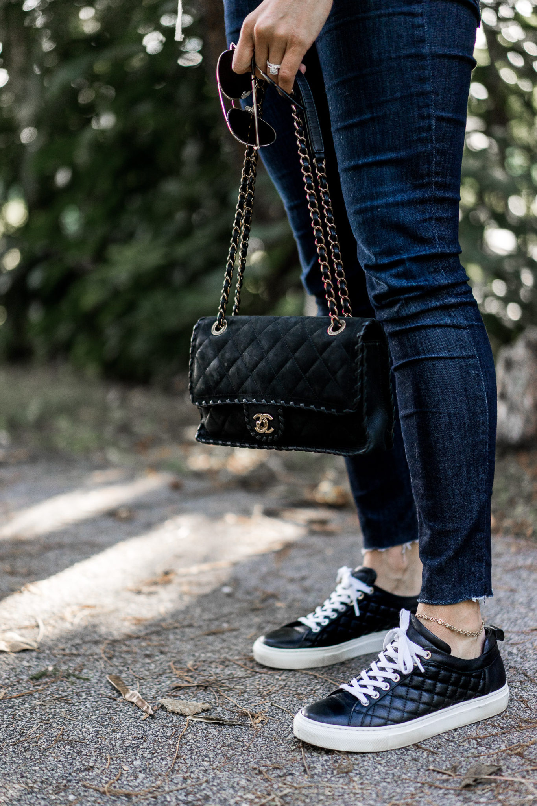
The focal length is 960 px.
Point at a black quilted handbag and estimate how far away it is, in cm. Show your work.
Pixel: (292, 350)
Endpoints: (296, 447), (299, 73)
Apparent span = sqrt((299 - 296)^2 + (447 - 73)^2) = 374 px
Actual span ≈ 46.0 cm
Depth = focal length * actual span / apparent span = 960 * 46.0 / 374 = 118.1 cm
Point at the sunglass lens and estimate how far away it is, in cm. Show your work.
Pixel: (232, 78)
Endpoints: (220, 56), (242, 97)
Apparent span = sqrt((242 - 220)^2 + (97 - 56)^2) = 47 px
Actual span ≈ 6.0 cm
Depth = focal length * actual span / apparent span = 960 * 6.0 / 47 = 122.6 cm
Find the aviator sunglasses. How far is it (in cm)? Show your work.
Pixel: (239, 92)
Endpoints: (226, 51), (262, 146)
Apparent span = sqrt((262 - 226)^2 + (146 - 51)^2) = 102 px
Actual span ≈ 13.1 cm
Depth = focal length * actual span / apparent span = 960 * 13.1 / 102 = 123.3 cm
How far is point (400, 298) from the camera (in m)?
1.114
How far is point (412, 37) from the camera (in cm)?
107.7
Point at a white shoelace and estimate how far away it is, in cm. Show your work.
Pixel: (388, 663)
Endpoints: (357, 699), (410, 614)
Apparent span = sqrt((410 - 357)^2 + (699 - 614)^2) = 100 px
Actual span ≈ 11.6 cm
Depth = focal length * actual span / apparent span = 960 * 11.6 / 100 = 111.4 cm
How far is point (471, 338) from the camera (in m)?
1.113
